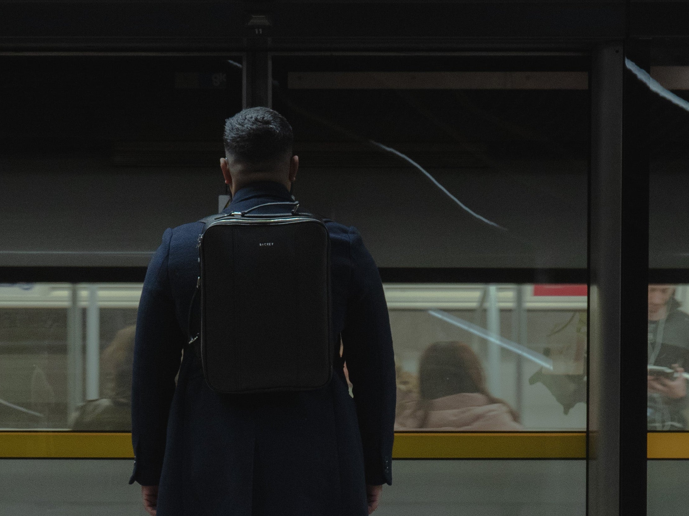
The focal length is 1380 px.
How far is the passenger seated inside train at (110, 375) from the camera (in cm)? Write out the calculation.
Edge pixels: (129, 324), (123, 430)
Physical span ≈ 34.7 cm
Span in pixels = √((129 - 123)² + (430 - 324)²) = 106 px
Distance from the camera = focal length · physical span / span in pixels = 1380 · 34.7 / 106 = 451.8 cm
